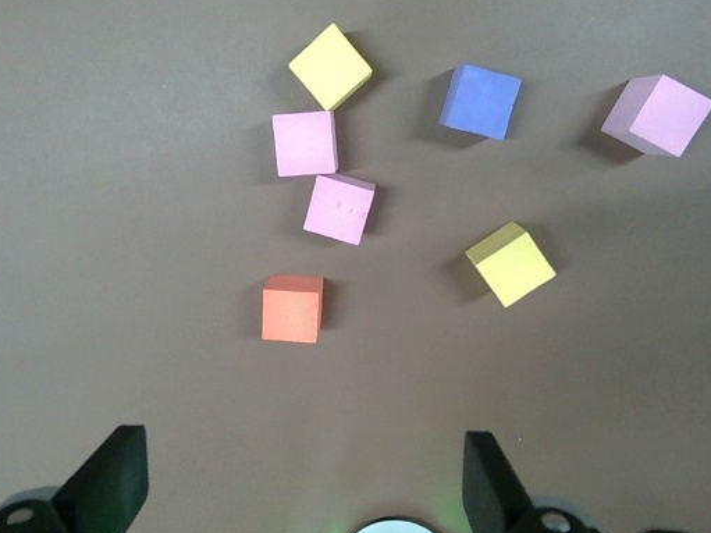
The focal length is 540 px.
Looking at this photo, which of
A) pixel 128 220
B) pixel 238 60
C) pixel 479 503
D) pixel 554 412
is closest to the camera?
pixel 479 503

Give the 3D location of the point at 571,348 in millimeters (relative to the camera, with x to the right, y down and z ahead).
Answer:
(262, 100, 665)

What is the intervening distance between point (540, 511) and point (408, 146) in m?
0.52

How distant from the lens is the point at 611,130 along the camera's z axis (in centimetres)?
57.4

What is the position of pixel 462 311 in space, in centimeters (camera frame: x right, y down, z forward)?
(12.8, 5.3, 65.4)

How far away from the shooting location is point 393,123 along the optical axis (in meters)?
0.60

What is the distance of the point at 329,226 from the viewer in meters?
0.57

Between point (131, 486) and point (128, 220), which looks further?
point (128, 220)

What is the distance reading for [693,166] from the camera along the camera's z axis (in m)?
0.60

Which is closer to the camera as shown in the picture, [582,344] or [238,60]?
[238,60]

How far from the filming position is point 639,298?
25.44 inches

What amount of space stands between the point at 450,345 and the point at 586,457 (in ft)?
0.78

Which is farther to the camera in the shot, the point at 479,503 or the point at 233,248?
the point at 233,248

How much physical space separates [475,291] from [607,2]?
0.34 metres

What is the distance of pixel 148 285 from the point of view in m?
0.65

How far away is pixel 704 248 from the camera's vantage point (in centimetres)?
62.9

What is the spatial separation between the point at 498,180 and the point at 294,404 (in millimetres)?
373

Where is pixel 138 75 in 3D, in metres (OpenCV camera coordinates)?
(-0.242, -0.213, 0.587)

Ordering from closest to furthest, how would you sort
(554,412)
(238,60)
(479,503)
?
1. (479,503)
2. (238,60)
3. (554,412)

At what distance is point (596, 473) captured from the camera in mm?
710

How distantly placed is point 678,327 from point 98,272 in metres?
0.70

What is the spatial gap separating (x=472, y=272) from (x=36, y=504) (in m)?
0.57

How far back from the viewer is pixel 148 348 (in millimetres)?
675
